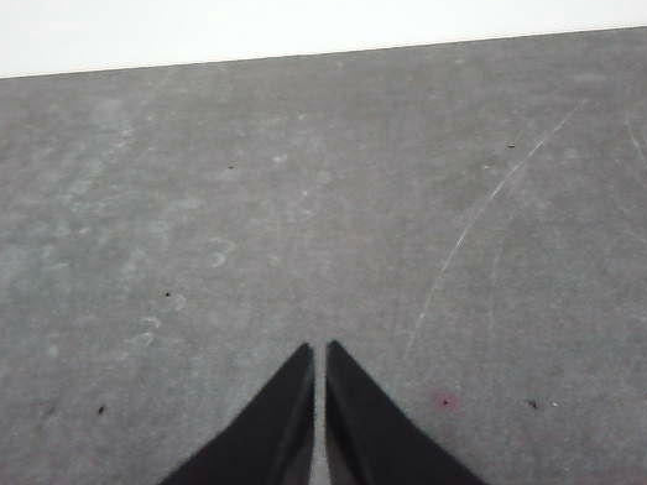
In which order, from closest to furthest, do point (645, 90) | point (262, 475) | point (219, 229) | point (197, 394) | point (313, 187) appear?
point (262, 475) < point (197, 394) < point (219, 229) < point (313, 187) < point (645, 90)

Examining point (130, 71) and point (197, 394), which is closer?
point (197, 394)

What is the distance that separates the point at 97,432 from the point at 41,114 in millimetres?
449

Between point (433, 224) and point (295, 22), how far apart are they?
410mm

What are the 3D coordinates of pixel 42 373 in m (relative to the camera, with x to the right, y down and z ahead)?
(-0.141, 0.066, 0.283)

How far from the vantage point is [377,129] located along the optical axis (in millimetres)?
499

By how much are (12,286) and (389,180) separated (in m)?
0.264

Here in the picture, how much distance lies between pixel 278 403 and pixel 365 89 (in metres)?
0.525

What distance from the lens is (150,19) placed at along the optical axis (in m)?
0.664

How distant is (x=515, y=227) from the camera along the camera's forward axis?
36.0cm

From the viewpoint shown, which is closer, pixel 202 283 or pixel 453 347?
pixel 453 347

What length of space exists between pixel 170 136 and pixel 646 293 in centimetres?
40.2

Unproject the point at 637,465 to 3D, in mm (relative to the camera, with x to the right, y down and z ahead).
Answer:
(122, 87, 222)

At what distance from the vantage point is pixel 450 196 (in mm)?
396

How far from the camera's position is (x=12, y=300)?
33.2cm

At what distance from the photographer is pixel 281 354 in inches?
11.12

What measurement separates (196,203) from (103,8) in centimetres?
38.5

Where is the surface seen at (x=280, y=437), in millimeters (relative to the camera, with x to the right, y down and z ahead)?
(-6, 29, 83)

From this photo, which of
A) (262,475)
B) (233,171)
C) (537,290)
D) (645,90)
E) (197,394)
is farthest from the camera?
(645,90)

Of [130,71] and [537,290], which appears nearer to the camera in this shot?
[537,290]

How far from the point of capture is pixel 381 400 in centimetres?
9.5

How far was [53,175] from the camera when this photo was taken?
1.542ft

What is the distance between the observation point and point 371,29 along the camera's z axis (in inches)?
26.64
